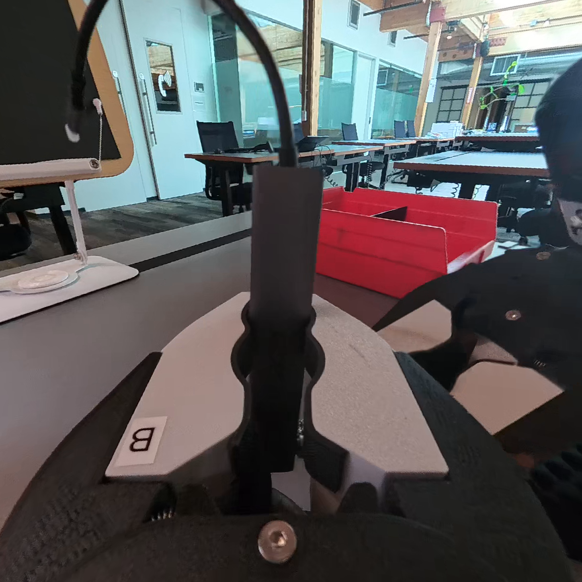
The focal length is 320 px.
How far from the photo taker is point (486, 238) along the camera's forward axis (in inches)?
20.33

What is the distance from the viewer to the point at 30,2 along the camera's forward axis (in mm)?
412

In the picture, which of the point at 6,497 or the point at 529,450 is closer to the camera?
the point at 529,450

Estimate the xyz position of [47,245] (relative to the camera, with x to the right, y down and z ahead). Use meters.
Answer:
(-2.322, -0.421, 3.024)

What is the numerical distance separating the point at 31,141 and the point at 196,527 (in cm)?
51.6

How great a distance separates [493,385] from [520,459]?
2.7cm

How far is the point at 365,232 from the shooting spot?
429mm

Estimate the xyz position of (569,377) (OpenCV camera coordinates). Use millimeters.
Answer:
(103, 33, 120)

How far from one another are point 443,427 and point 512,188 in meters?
3.162

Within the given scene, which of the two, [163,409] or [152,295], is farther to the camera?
[152,295]

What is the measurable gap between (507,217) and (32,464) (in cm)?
375.2

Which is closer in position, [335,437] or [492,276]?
[335,437]

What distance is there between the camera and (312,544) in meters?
0.046

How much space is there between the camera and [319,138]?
2.910m

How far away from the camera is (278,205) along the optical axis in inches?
3.93

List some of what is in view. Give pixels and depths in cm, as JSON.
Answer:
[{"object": "dark grey usb-c hub", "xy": [285, 228], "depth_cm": 10.2}, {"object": "red bin", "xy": [407, 237], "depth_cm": 39.3}, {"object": "white stand", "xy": [35, 290], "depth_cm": 43.8}, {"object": "grey table", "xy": [23, 373], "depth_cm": 28.7}]

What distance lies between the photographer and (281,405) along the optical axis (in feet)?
0.397

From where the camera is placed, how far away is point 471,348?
156 mm
